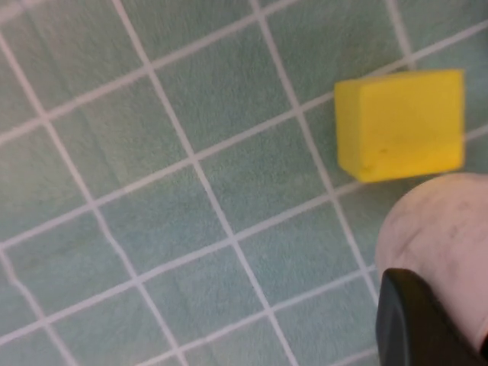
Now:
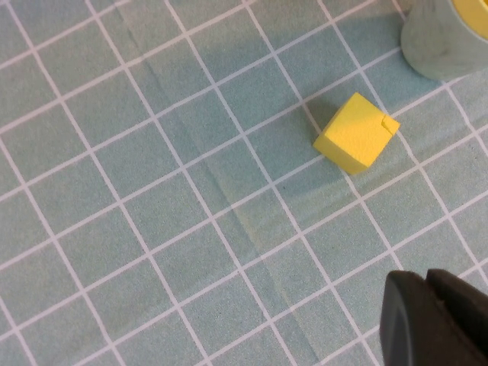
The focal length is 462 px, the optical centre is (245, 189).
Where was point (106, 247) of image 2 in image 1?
out of view
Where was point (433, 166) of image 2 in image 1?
out of view
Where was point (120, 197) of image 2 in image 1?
out of view
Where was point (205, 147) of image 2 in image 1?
out of view
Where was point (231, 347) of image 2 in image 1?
out of view
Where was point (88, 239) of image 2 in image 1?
out of view
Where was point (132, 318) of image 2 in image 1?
out of view
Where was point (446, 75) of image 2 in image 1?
out of view
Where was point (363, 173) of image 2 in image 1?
out of view
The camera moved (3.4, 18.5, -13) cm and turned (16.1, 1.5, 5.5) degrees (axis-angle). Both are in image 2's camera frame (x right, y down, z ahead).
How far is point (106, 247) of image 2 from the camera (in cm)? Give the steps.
In image 1: out of view, so can't triangulate
Depth: about 31.5 cm
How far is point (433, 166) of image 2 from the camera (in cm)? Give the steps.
In image 1: out of view, so can't triangulate
Depth: about 33.5 cm
